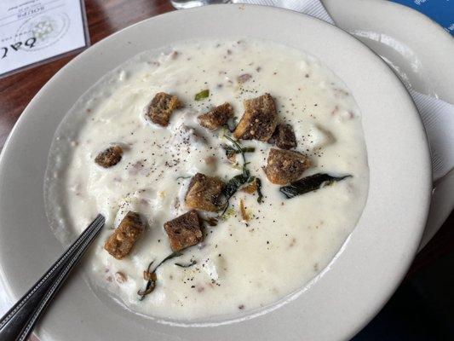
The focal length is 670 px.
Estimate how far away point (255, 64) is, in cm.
35.7
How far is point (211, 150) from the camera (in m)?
0.336
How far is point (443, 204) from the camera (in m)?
0.300
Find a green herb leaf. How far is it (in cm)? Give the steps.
Location: (309, 184)
Edge pixels: (281, 192), (351, 176)
Size in the image = √((351 − 281)² + (192 − 176)²) = 72 px
Physical size ≈ 3.3 cm
Depth = focal length × physical size / size in the image = 670 × 3.3 / 72 = 30.7 cm
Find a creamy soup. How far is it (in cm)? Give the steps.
Location: (189, 148)
Edge pixels: (46, 199), (365, 153)
Size in the image = √((365 − 46)² + (199 − 153)²) = 322 px
Physical size ≈ 15.9 cm
Depth = focal length × physical size / size in the image = 670 × 15.9 / 322 = 33.1 cm
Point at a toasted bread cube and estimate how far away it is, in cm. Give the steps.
Location: (257, 119)
Edge pixels: (245, 139), (271, 96)
Size in the image = √((271 − 245)² + (139 − 96)²) = 50 px
Physical size ≈ 2.4 cm
Depth = focal length × physical size / size in the image = 670 × 2.4 / 50 = 32.2 cm
